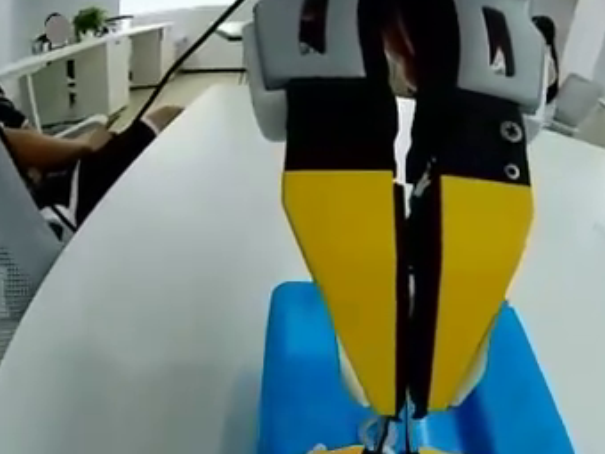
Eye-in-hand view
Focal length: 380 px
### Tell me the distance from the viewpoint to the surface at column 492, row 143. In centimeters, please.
About 7.2 centimeters from the camera.

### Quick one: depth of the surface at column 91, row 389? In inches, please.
Roughly 6.9 inches from the viewpoint.

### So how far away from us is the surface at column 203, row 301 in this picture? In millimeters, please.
It's 237 millimeters away.

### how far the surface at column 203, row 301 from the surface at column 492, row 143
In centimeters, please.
Around 20.7 centimeters, point to point.

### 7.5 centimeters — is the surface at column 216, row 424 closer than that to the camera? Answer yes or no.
no

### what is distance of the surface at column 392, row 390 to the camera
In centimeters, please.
I'd estimate 6.4 centimeters.

